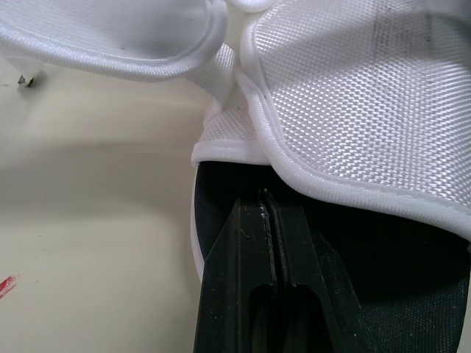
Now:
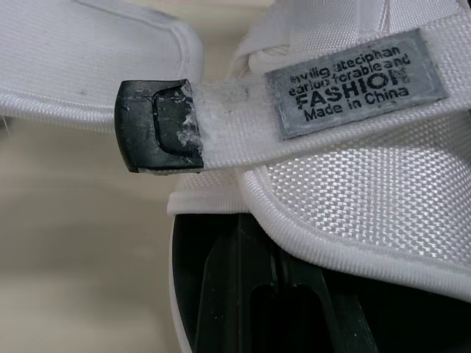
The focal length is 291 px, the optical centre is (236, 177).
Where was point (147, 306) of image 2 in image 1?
[170, 251]
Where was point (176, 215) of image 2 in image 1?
[200, 162]
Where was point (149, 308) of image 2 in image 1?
[172, 253]
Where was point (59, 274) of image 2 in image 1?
[91, 224]
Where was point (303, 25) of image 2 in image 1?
out of view
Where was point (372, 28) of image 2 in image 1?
out of view
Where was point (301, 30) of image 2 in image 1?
out of view
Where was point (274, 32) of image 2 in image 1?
out of view
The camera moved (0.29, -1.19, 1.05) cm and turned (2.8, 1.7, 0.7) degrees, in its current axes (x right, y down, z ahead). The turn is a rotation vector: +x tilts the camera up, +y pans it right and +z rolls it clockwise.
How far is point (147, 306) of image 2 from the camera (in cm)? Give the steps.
Match in image 1: (170, 251)
Lens distortion: small
With the camera's turn undone = (170, 251) rotated by (-2.8, -1.7, -0.7) degrees = (161, 268)
Parallax in y = 268 - 306 = -38 px
Pixels from centre = 268 - 177 = 91 px
Depth = (focal length * move down - pixels from centre * move ahead) / parallax = (291 * (-1.19) - 91 * 1.05) / (-38) = (-346.29 - 95.55) / (-38) = -441.84 / (-38) = 11.6 cm
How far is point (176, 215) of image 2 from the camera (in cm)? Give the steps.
Match in image 1: (200, 162)
Lens distortion: small
With the camera's turn undone = (200, 162) rotated by (-2.8, -1.7, -0.7) degrees = (191, 177)
Parallax in y = 177 - 215 = -38 px
Pixels from centre = 177 - 177 = 0 px
Depth = (focal length * move down - pixels from centre * move ahead) / parallax = (291 * (-1.19) - 0 * 1.05) / (-38) = (-346.29 - 0) / (-38) = -346.29 / (-38) = 9.1 cm
